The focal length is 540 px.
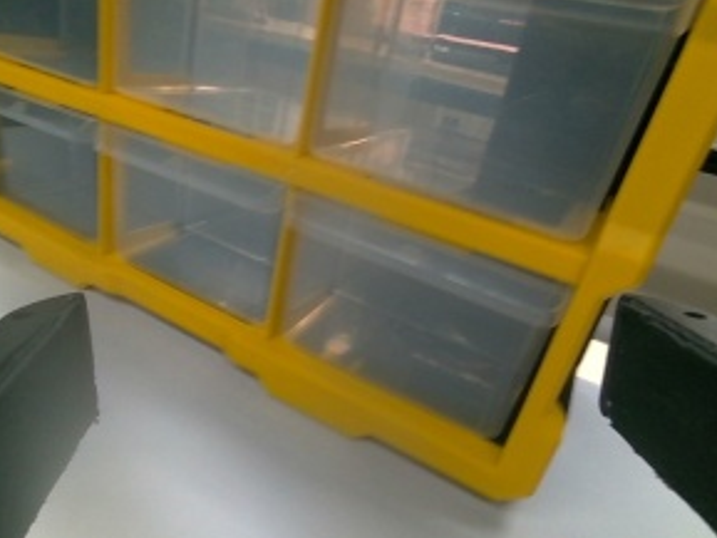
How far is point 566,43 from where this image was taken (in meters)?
0.182

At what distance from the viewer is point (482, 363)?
22.5cm

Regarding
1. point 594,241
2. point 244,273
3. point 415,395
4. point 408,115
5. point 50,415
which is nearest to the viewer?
point 50,415

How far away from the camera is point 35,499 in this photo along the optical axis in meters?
0.070

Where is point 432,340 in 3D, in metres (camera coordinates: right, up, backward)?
(0.031, -0.031, -0.233)

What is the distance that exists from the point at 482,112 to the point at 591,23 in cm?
4.3

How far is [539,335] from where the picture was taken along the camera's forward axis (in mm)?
210

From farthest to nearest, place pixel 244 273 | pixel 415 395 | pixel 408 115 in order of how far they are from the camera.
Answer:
pixel 244 273 → pixel 415 395 → pixel 408 115

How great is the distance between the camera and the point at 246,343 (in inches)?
10.35

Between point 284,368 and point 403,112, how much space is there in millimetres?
127

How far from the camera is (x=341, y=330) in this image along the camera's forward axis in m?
0.251

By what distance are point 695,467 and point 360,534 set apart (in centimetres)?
15.3

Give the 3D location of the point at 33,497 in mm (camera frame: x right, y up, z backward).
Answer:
(-45, -32, -69)

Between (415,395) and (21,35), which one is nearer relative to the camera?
(415,395)

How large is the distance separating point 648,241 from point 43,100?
297mm

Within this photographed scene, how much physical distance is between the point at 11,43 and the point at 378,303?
26.1 centimetres

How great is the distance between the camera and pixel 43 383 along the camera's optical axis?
7.1 cm

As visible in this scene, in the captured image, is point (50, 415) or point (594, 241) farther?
point (594, 241)

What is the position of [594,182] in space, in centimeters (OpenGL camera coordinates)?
(7.9, 2.9, -19.1)

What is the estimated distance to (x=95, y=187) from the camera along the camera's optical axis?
0.982 ft

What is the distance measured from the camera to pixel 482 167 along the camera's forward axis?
0.207 meters
